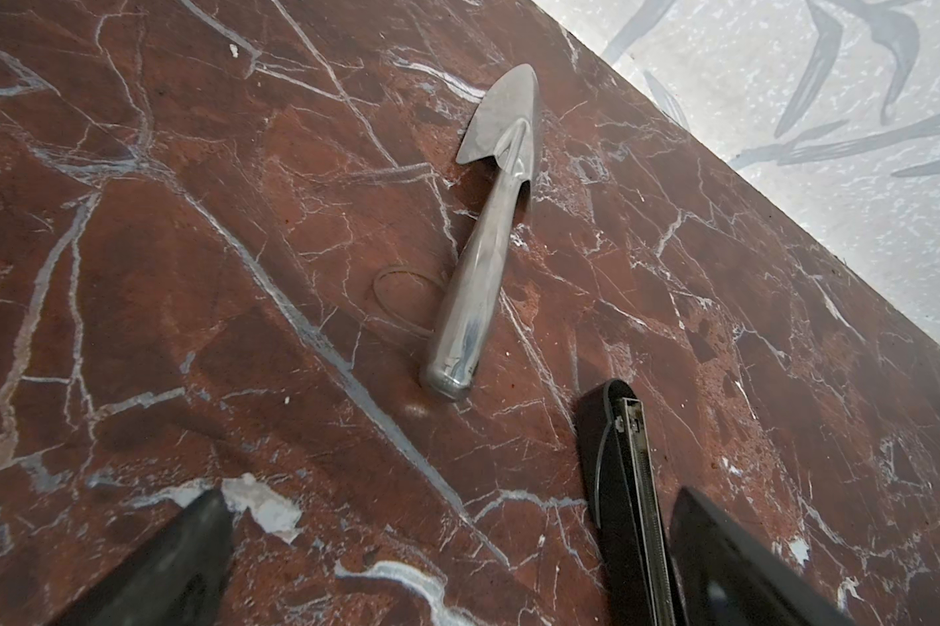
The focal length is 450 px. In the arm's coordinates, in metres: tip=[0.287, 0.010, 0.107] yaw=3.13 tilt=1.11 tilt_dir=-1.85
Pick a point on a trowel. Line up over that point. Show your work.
Trowel: at (502, 134)
Spot straight below the gripper: (319, 541)
Error right in the picture ~ 0.079 m
Error up in the picture ~ 0.214 m
Picture right, in the arm's axes = (cos(yaw), sin(yaw)) = (cos(3.13), sin(3.13)) = (-1.000, 0.012)
Picture up, in the arm's axes = (-sin(yaw), cos(yaw)) = (-0.012, -1.000)
Move = error right * picture right + error up * picture up = 0.079 * (-1.000, 0.012) + 0.214 * (-0.012, -1.000) = (-0.082, -0.213) m
Goal = tip + move = (0.287, 0.010) + (-0.082, -0.213) = (0.205, -0.203) m
Length of the move = sqrt((-0.082)**2 + (-0.213)**2) = 0.228 m
Lined up before the move (within 0.02 m)? 0.228 >= 0.02, so no
